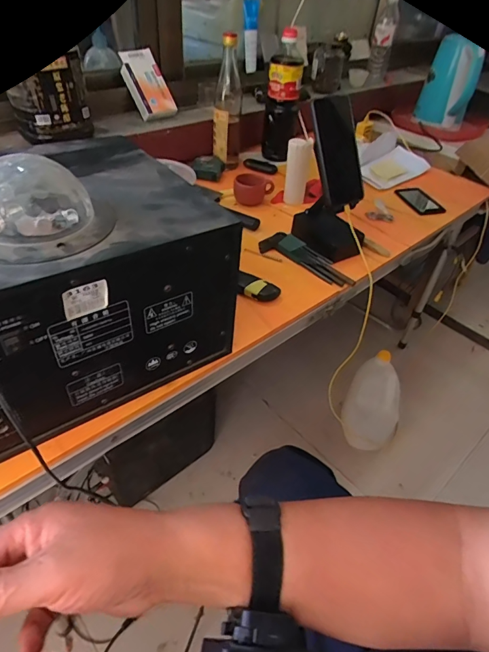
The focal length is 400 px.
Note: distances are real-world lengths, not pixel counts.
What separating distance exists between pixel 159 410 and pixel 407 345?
102.2cm

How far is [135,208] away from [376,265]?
1.502 feet

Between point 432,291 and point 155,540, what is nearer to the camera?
point 155,540

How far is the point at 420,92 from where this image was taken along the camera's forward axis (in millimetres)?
1357

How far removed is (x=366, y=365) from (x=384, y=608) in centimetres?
70.8

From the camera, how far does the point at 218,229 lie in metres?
0.389

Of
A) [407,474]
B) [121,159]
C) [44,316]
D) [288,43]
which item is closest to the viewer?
[44,316]

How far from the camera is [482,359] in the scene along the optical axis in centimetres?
124.3

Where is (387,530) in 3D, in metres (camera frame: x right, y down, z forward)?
(0.095, 0.136, 0.267)

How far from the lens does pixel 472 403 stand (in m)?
1.187

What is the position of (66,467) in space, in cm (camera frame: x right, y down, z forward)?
(-18.7, 14.8, 42.1)

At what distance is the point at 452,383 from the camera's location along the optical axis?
123.9cm

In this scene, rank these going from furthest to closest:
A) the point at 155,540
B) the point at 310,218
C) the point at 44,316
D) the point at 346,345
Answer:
the point at 346,345
the point at 310,218
the point at 44,316
the point at 155,540

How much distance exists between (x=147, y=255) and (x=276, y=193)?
23.90 inches

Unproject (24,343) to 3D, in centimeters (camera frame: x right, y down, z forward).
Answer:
(-18.1, 1.4, 33.1)

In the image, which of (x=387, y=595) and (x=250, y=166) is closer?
(x=387, y=595)

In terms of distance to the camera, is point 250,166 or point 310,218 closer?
point 310,218

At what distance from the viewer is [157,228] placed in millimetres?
372

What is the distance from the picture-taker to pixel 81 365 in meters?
0.390

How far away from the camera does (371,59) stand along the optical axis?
4.157 ft

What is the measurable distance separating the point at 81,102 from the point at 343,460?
0.937 meters

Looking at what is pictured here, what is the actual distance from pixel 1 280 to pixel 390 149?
106.1cm

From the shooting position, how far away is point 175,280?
15.66 inches
